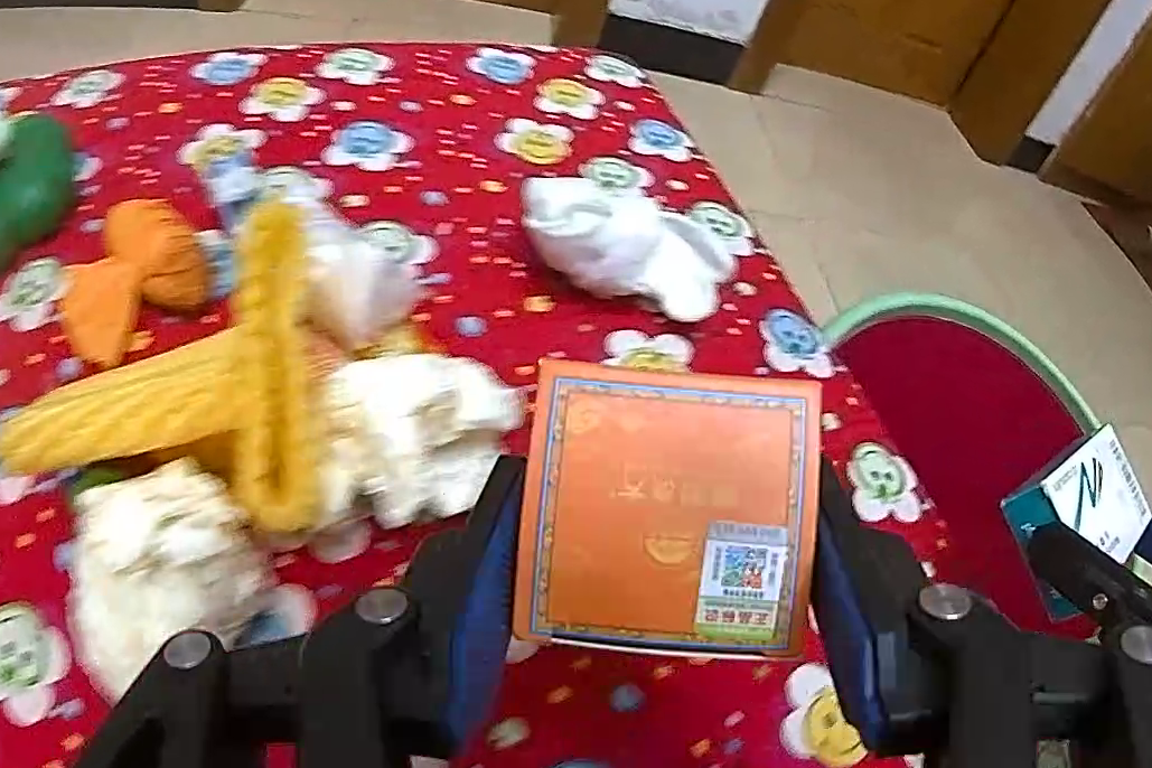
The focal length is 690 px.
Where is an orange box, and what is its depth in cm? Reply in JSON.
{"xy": [671, 494], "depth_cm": 10.0}
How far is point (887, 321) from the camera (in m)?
0.40
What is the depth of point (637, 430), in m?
0.10
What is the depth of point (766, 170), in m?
1.48
